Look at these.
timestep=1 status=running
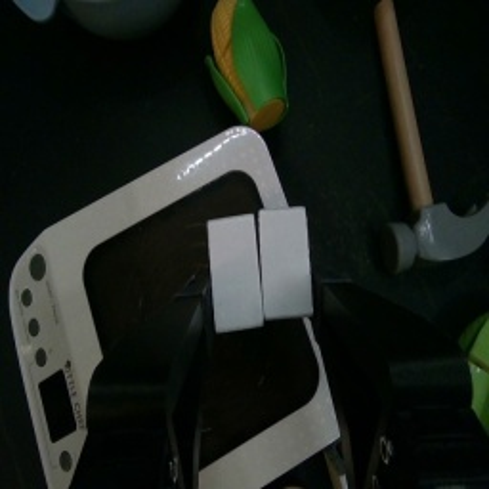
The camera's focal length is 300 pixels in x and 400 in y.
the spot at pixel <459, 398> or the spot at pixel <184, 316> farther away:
the spot at pixel <184, 316>
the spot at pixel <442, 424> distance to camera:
3 inches
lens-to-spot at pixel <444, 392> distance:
3 inches
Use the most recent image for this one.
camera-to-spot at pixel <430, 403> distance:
3 inches
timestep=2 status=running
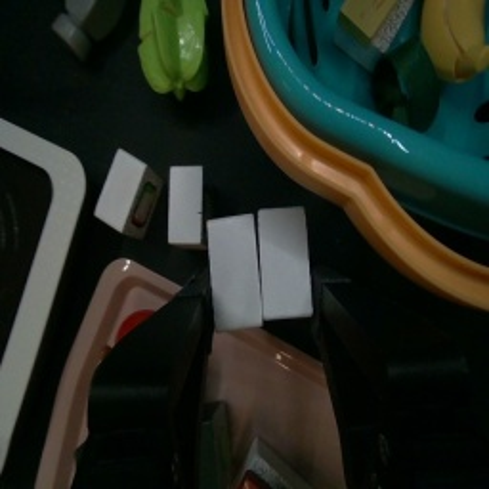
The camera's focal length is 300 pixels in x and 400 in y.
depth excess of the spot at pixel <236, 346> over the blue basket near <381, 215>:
5 inches
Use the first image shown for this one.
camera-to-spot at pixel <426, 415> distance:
3 inches
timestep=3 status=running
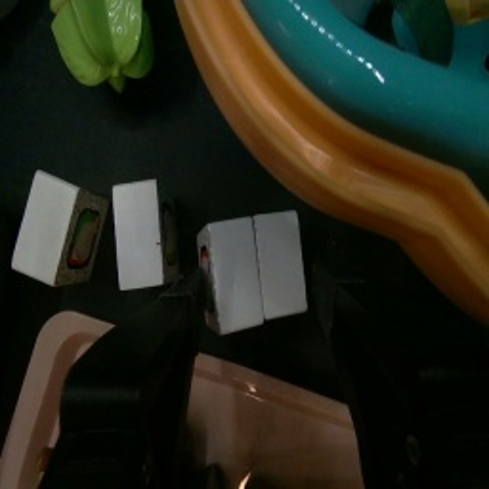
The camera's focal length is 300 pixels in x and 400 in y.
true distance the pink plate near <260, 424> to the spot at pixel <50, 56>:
9 inches
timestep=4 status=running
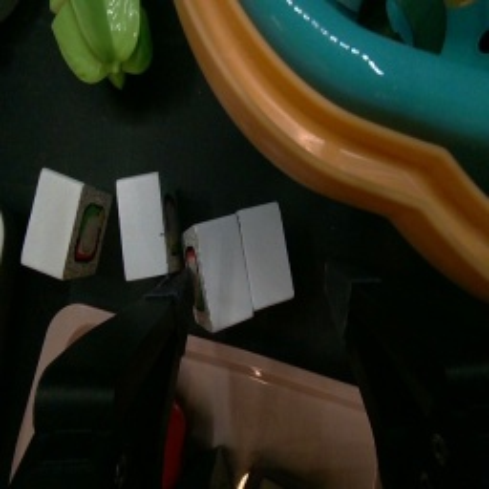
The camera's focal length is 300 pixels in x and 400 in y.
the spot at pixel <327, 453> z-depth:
7 inches
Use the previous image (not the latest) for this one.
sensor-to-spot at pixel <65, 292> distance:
7 inches
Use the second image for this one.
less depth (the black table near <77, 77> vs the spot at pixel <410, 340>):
the spot at pixel <410, 340>
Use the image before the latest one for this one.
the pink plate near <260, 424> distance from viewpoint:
7 inches
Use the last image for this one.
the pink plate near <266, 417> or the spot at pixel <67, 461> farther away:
the pink plate near <266, 417>
